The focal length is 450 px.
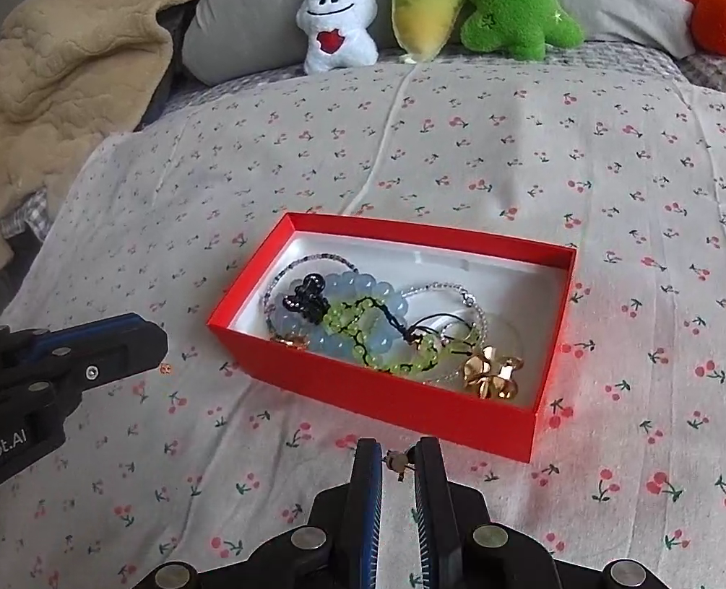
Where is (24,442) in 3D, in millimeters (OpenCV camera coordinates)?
(-86, 34, 83)

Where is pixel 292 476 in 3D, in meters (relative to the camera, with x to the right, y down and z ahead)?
(-0.037, 0.092, 0.212)

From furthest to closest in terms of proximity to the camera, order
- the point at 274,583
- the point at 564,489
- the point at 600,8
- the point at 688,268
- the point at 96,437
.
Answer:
the point at 600,8 → the point at 96,437 → the point at 688,268 → the point at 564,489 → the point at 274,583

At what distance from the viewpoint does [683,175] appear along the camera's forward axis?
282 mm

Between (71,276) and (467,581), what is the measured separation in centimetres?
53.0

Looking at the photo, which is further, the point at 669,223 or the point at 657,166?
the point at 657,166

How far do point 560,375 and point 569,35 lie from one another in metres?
0.500

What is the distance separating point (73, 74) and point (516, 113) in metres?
0.914

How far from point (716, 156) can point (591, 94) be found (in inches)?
5.09

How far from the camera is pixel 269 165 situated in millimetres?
434

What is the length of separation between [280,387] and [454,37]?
1.814 feet

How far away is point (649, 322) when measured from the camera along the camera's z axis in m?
0.213

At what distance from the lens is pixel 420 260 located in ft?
0.801

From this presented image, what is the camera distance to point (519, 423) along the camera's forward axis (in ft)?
0.530

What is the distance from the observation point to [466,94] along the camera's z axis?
389mm

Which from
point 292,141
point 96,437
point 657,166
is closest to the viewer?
point 96,437

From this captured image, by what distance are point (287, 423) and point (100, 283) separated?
296 mm

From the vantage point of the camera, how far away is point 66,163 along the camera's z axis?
726mm

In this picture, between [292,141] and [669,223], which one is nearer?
[669,223]

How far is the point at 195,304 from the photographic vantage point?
0.323m

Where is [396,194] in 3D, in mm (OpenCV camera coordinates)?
(26, -80, 349)

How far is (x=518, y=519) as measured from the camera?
6.51 inches

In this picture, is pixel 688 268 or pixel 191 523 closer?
pixel 191 523
